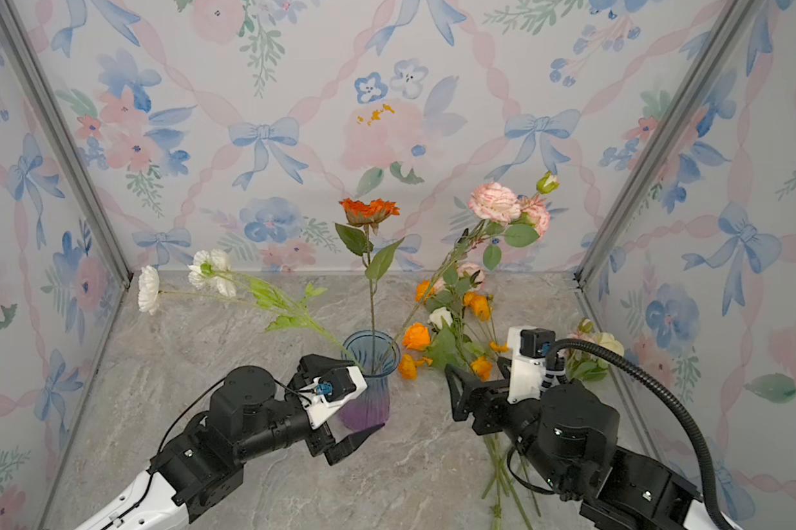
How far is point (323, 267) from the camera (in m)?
1.268
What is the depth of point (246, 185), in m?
1.075
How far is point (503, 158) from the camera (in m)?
1.022
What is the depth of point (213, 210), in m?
1.121
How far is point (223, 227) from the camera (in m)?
1.160
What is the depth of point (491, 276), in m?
1.257
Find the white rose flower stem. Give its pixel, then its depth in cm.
(435, 316), 110.6 cm
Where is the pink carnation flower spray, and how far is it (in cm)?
(498, 213), 70.3 cm
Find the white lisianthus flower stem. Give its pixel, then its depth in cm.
(213, 278), 70.3 cm
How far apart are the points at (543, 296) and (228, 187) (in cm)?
80.6
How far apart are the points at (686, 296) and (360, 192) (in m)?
0.679
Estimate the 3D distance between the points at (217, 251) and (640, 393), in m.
0.969
